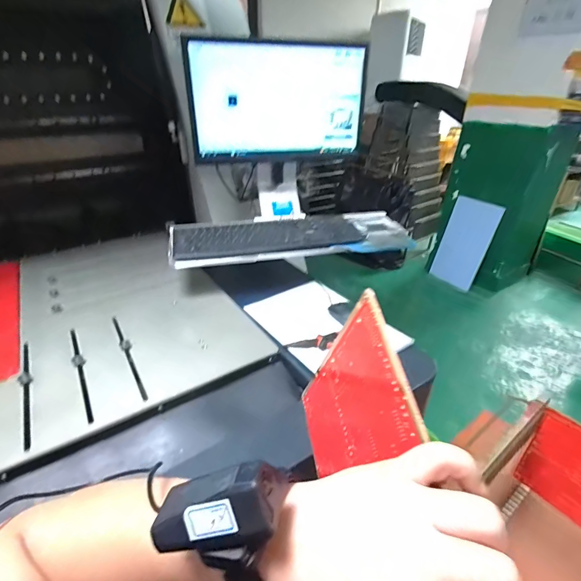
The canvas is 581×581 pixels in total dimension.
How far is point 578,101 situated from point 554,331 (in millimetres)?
1311

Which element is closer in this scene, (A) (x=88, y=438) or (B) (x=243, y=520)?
(B) (x=243, y=520)

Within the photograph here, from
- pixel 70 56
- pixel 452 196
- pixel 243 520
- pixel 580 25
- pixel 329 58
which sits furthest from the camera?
pixel 452 196

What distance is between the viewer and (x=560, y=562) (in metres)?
0.642

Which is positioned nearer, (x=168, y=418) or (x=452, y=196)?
(x=168, y=418)

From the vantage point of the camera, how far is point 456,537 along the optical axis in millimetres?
161

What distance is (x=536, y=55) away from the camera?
196.6 cm

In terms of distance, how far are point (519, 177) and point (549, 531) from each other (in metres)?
2.096

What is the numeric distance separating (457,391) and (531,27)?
205.5 cm

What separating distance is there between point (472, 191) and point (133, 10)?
7.230 feet

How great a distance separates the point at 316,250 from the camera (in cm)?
82.2

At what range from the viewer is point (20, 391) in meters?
0.571

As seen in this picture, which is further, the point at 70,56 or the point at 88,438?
the point at 70,56

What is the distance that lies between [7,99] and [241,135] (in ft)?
2.593

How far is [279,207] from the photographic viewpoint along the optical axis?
0.960 metres

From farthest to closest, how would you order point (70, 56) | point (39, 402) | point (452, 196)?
point (452, 196), point (70, 56), point (39, 402)

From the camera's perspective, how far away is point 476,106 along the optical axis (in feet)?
7.334

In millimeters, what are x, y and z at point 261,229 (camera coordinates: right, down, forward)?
(-72, -150, 858)

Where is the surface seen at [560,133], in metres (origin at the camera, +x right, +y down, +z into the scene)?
(1.536, -0.889, 1.980)

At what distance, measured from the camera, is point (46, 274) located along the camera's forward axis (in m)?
0.884

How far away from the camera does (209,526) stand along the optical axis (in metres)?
0.171

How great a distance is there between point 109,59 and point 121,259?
709 mm

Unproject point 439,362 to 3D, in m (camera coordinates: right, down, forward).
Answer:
(0.789, 0.381, 1.842)
